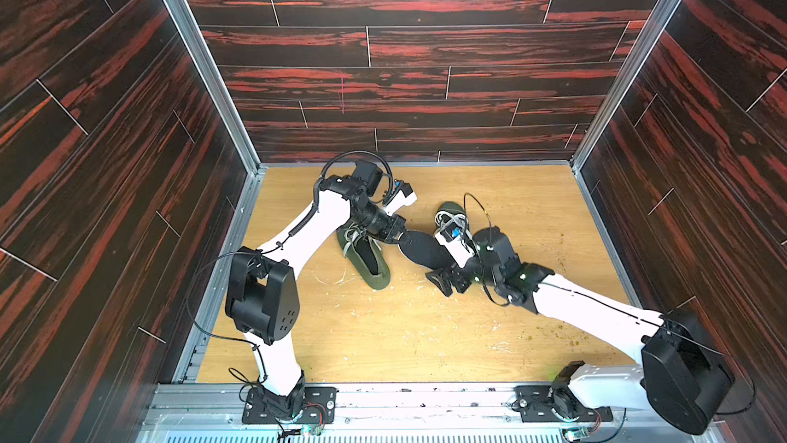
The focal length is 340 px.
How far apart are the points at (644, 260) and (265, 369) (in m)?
0.976
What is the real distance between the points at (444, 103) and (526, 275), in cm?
59.8
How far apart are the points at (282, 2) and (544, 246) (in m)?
0.974
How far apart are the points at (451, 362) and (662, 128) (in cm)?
78.5
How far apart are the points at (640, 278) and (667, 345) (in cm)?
62.3
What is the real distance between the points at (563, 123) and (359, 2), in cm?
75.3
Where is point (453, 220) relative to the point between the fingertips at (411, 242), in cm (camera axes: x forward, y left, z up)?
13.5, -12.3, 4.4
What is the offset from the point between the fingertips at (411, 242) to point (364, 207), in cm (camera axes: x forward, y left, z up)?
-13.3, 10.0, 9.0
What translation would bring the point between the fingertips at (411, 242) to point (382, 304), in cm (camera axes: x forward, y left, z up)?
8.2, 7.3, -17.7
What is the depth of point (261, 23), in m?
0.855
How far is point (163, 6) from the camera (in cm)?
80.4
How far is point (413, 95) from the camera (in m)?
1.017
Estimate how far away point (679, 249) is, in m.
0.802
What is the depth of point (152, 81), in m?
0.763
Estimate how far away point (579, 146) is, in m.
1.192
